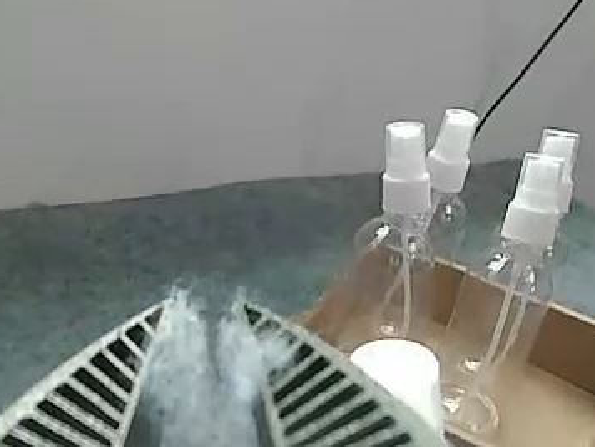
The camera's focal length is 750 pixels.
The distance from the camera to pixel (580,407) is 443 mm.
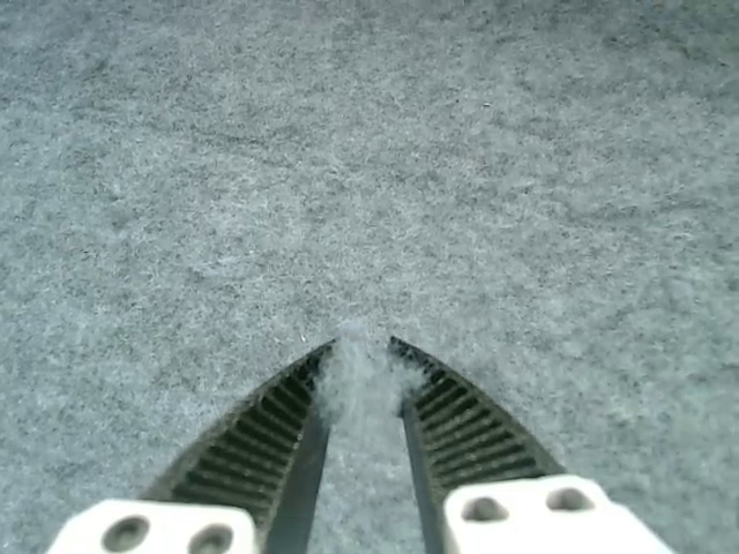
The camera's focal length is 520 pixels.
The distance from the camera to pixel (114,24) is 250 mm.
